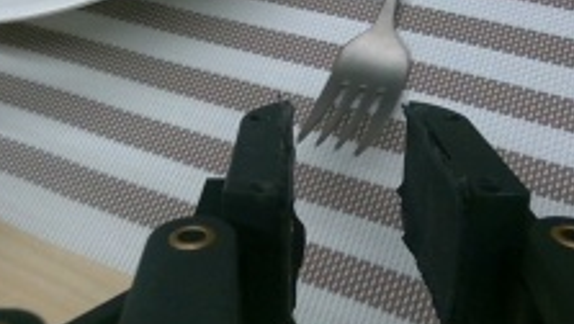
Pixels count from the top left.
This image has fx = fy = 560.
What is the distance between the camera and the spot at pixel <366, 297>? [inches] around 6.1 in
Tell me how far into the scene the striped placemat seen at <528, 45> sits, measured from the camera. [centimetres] around 17.7 cm
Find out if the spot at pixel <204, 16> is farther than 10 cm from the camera yes
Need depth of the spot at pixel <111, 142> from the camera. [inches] around 7.4 in
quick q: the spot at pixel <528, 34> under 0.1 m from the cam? no
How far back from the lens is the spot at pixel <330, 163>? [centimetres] around 17.1 cm
